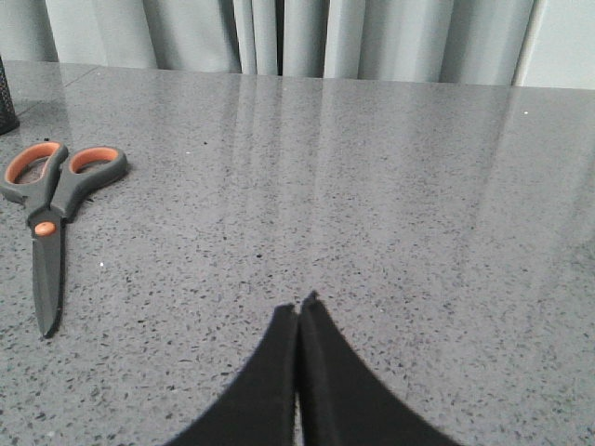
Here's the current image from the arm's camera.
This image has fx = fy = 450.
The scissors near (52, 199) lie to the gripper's left.
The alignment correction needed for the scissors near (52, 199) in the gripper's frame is 15.2 centimetres to the left and 2.1 centimetres down.
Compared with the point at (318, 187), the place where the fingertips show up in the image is lower.
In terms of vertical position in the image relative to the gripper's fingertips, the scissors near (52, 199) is further up.
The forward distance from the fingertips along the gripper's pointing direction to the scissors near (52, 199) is 17.4 centimetres.
